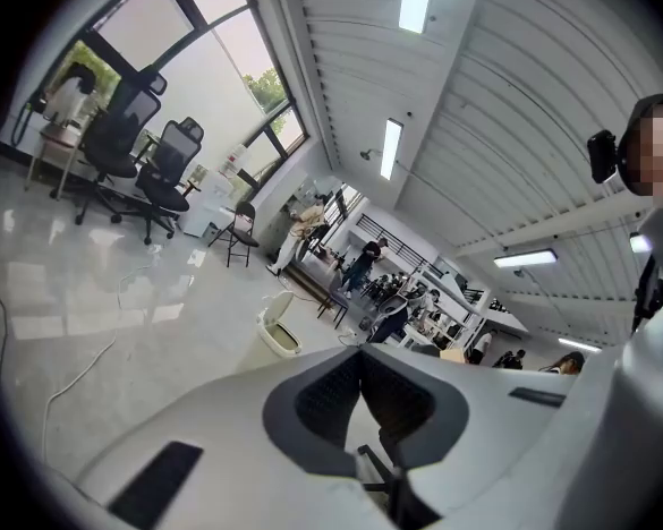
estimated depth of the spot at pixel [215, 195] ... 1.91 metres
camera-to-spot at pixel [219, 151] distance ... 2.04 metres
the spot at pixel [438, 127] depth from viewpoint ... 1.41 metres
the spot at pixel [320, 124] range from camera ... 2.55 metres
